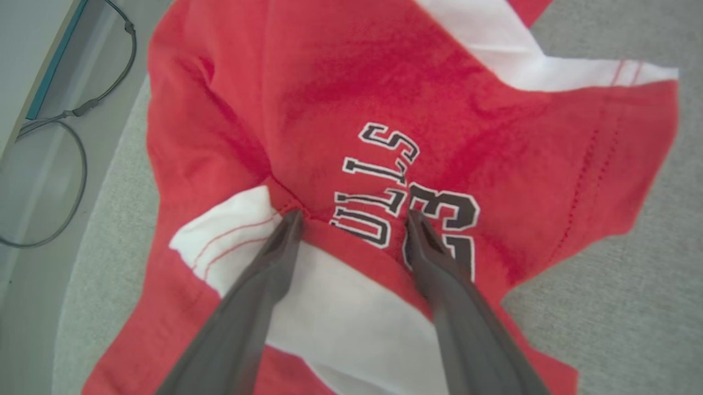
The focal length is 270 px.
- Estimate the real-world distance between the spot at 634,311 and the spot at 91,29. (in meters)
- I get 0.728 meters.
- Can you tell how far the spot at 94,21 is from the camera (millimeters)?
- That's 444 millimeters.
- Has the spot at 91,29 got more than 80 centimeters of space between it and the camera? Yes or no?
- No
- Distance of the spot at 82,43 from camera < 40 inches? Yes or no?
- Yes
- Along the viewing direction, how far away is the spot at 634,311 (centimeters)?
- Roughly 9.1 centimeters.
